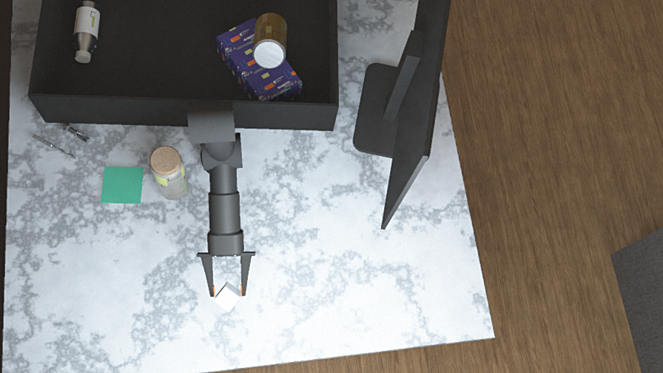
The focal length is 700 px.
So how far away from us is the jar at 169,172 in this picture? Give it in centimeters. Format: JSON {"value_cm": 128}
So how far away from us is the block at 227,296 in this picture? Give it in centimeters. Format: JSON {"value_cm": 123}
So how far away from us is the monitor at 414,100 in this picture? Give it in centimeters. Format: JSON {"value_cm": 124}
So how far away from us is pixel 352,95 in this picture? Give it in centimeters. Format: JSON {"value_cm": 154}
